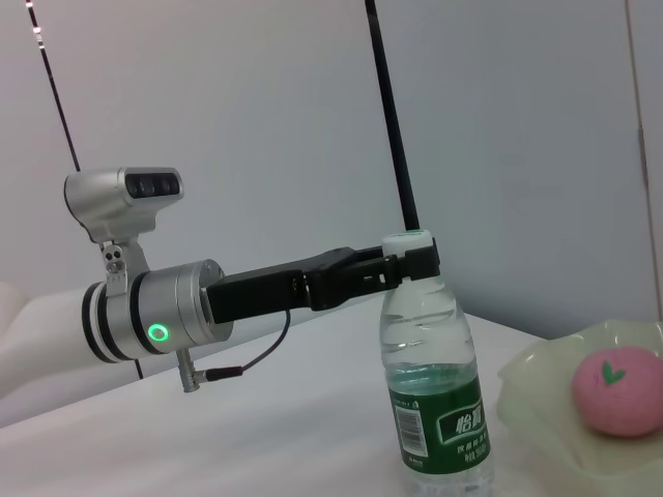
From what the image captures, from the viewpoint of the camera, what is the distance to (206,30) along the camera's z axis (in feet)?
2.474

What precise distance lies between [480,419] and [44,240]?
534 mm

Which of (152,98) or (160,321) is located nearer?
(160,321)

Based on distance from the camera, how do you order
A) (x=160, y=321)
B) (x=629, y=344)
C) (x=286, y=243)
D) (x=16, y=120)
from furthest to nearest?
(x=286, y=243) > (x=16, y=120) > (x=629, y=344) > (x=160, y=321)

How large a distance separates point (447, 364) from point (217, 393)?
1.161ft

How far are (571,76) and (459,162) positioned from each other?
21.0 centimetres

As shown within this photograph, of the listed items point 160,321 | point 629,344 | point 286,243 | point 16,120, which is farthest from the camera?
point 286,243

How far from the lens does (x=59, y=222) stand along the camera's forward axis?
71.4cm

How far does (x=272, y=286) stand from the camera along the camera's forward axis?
1.309 ft

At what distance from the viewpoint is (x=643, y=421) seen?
1.420 ft

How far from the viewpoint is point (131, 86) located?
72.8 centimetres

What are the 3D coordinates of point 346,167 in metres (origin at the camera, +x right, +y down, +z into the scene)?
(0.011, -0.114, 0.860)

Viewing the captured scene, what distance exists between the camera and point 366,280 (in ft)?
1.291

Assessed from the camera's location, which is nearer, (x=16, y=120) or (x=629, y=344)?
(x=629, y=344)

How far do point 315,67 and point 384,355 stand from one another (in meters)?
0.516

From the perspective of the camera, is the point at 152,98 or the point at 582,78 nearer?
the point at 582,78

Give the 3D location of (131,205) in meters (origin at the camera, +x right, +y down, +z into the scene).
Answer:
(-0.135, -0.029, 0.411)

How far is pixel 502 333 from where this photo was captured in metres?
0.674

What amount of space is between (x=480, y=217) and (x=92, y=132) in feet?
1.504

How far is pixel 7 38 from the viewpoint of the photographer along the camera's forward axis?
2.190 feet

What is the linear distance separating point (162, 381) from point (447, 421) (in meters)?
0.442

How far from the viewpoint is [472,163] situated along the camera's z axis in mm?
726

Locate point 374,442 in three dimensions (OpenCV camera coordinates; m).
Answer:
(0.029, 0.155, 0.508)
